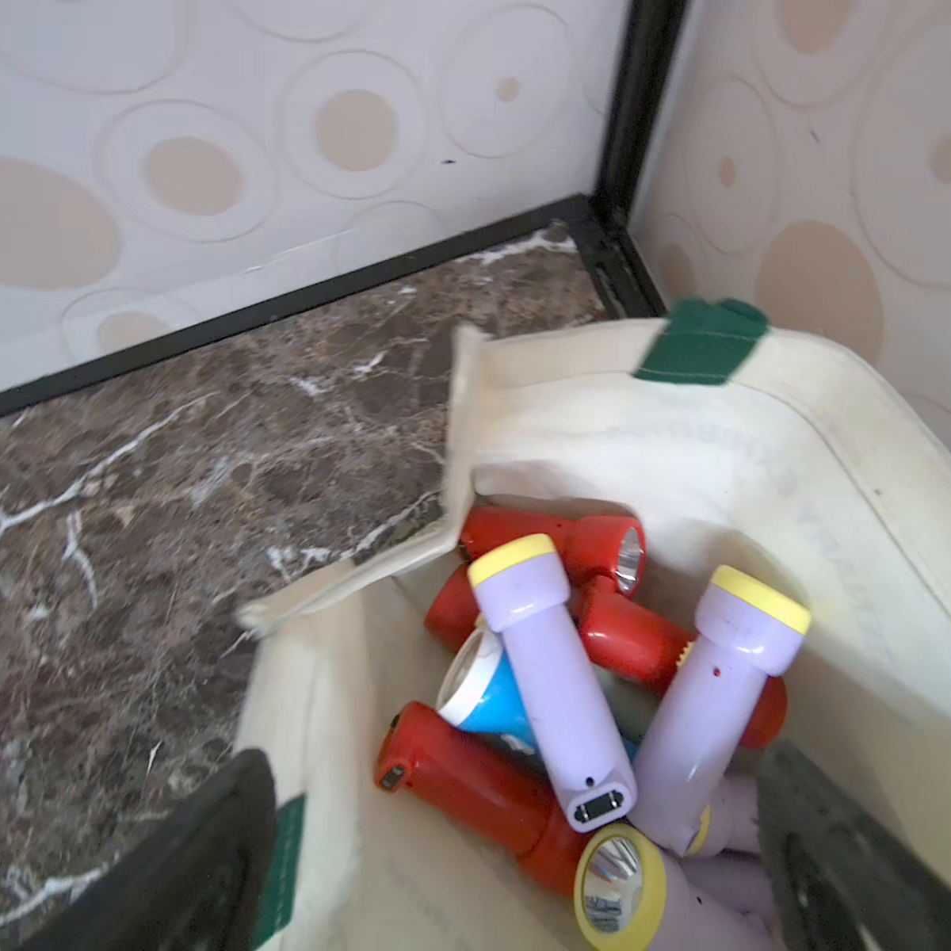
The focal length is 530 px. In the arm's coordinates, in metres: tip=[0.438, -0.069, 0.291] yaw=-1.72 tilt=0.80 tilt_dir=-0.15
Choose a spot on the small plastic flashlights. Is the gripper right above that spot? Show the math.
Small plastic flashlights: pixel (548, 658)
Where the gripper would land: (517, 712)
Error right in the picture ≈ 0.015 m
Error up in the picture ≈ 0.023 m
Picture right, in the arm's axes = (cos(yaw), sin(yaw)) = (cos(-1.72), sin(-1.72)) = (-0.149, -0.989)
Picture up, in the arm's axes = (-sin(yaw), cos(yaw)) = (0.989, -0.149)
Move = error right × picture right + error up × picture up = 0.015 × (-0.149, -0.989) + 0.023 × (0.989, -0.149) = (0.021, -0.018) m
Goal = tip + move = (0.438, -0.069) + (0.021, -0.018) = (0.459, -0.087) m
Distance to move = √(0.021² + (-0.018)²) = 0.028 m
Lined up (within 0.02 m)? 0.028 ≥ 0.02, so no
